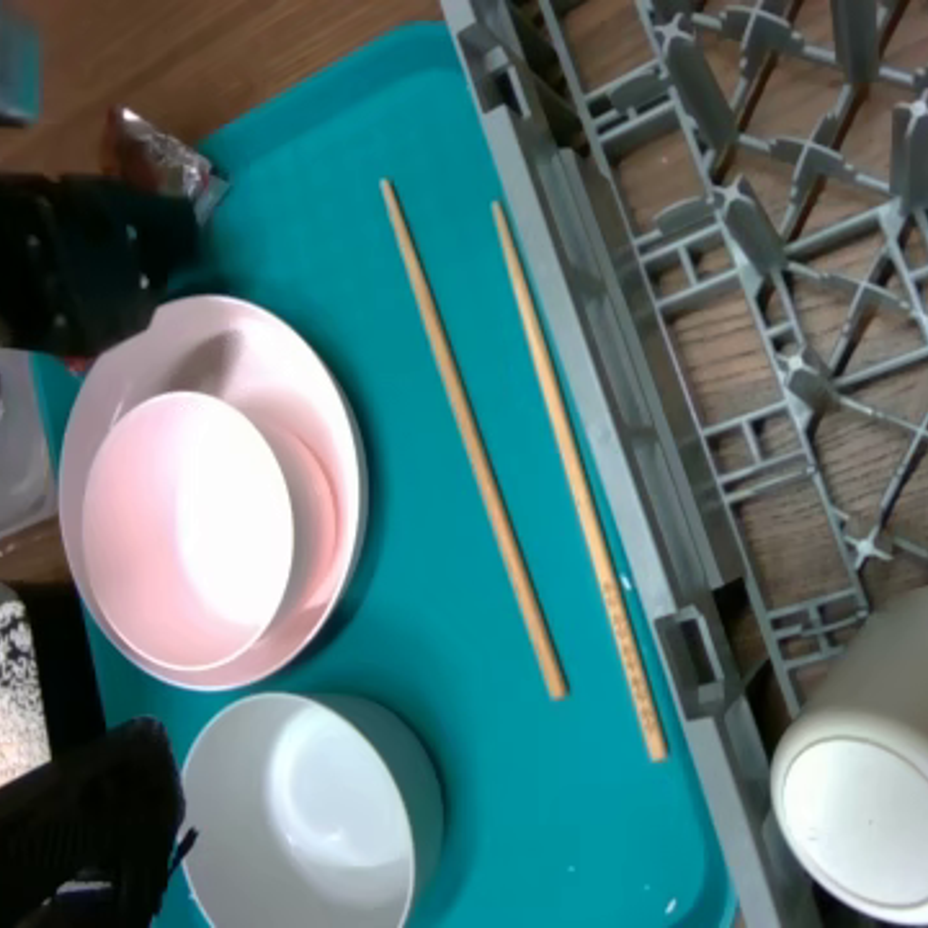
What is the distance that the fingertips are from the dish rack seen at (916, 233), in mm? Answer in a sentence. From the end effector fingertips to the dish rack seen at (916, 233) it is 263 mm.
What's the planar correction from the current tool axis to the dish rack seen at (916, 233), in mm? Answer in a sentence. In the tool frame, pointing the fingers straight at the dish rack seen at (916, 233) calls for a shift of 121 mm right and 22 mm up.
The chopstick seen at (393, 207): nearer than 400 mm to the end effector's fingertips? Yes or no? Yes
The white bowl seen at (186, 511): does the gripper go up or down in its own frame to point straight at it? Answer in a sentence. In the tool frame, pointing straight at the white bowl seen at (186, 511) requires the gripper to move down.
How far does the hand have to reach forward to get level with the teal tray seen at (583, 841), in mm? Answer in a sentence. The teal tray seen at (583, 841) lies ahead of the gripper tips, along the gripper axis, by 177 mm.
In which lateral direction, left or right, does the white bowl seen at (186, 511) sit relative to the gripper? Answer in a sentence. From the hand's current position, the white bowl seen at (186, 511) is to the left.
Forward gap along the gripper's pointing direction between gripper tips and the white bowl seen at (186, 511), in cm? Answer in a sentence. The along-axis distance from the fingertips to the white bowl seen at (186, 511) works out to 28.7 cm.
